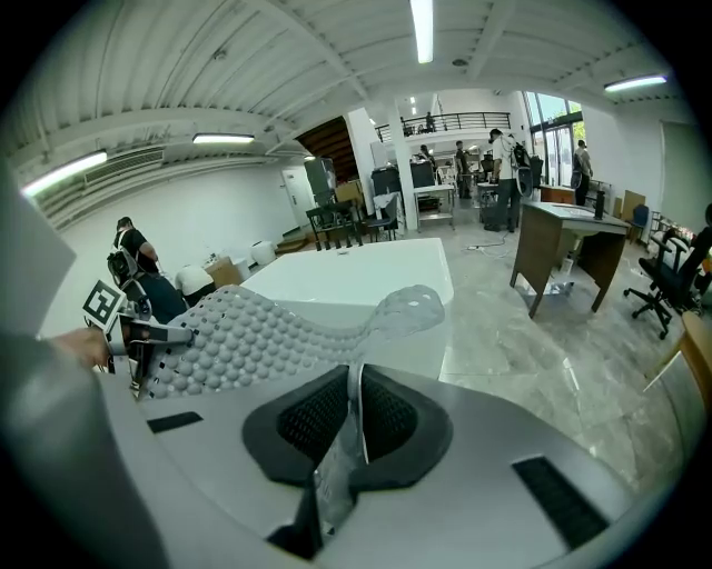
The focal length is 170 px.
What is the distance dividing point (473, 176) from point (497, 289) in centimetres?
388.3

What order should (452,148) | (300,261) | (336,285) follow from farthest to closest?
(452,148), (300,261), (336,285)

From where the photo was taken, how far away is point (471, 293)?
4.344ft

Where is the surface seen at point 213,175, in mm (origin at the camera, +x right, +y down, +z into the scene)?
(-2995, -2246, 2600)

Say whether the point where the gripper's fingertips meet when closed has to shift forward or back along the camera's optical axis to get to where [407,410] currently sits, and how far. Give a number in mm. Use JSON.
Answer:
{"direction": "back", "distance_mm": 46}

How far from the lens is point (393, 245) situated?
117.4 centimetres

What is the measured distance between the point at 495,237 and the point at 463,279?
151.7 cm

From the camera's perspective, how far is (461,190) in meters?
3.657

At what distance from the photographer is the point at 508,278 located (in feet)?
4.368

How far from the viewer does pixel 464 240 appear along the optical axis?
229.5 cm

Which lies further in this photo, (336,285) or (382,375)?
(336,285)

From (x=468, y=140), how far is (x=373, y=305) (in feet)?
18.882

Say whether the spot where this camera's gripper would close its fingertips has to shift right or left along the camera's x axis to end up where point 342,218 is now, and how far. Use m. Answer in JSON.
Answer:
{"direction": "left", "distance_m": 0.236}

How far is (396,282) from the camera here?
733 mm

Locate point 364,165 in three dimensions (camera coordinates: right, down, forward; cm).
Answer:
(24.7, -254.7, 328.4)

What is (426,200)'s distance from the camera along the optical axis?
10.209 ft

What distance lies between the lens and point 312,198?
220.11 inches

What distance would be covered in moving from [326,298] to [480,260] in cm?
194.7

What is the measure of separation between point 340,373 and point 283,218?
17.233 ft

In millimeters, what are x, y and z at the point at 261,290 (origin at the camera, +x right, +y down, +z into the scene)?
(-596, 70, 1017)

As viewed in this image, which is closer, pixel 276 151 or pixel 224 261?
pixel 224 261

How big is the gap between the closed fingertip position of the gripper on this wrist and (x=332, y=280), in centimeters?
80.7

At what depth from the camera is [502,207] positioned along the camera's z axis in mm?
2095

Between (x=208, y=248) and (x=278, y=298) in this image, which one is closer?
(x=278, y=298)

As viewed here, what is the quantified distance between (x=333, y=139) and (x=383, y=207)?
8.340 ft

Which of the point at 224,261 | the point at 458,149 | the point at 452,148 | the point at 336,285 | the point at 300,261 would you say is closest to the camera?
the point at 336,285

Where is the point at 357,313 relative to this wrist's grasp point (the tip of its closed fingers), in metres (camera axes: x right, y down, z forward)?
(0.025, 0.089, 0.583)
